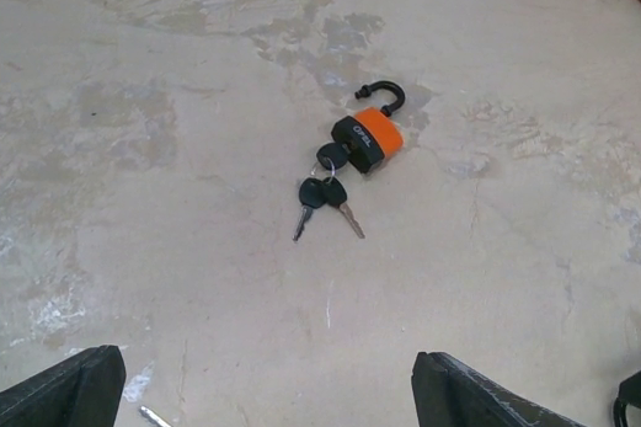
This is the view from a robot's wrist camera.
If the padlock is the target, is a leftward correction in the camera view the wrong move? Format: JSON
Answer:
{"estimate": "yes"}
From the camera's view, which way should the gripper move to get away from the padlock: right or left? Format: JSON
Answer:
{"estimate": "left"}
